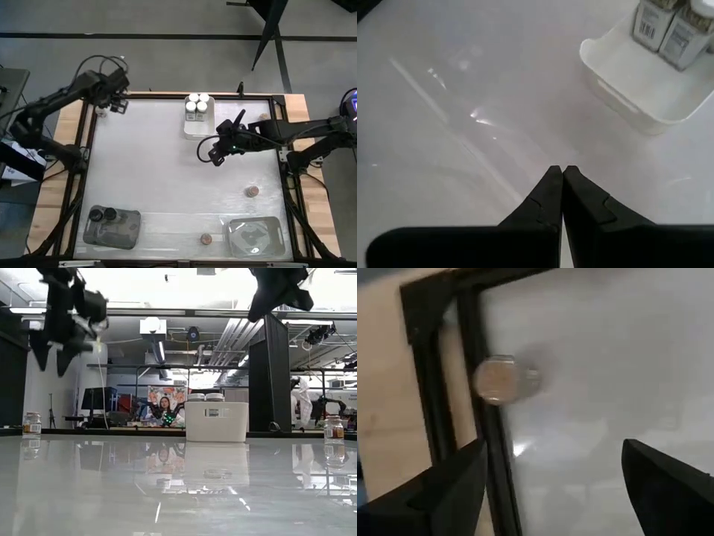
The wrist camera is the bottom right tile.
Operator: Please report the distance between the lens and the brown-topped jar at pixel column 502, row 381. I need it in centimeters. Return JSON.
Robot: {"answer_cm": 23.3}
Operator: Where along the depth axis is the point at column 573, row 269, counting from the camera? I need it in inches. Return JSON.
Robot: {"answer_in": 10.0}
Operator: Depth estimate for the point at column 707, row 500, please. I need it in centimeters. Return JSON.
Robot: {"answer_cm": 6.3}
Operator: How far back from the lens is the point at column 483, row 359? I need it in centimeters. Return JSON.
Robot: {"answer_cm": 27.8}
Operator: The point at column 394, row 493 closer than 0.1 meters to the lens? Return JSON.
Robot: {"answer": true}
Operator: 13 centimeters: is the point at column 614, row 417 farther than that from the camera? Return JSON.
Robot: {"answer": true}
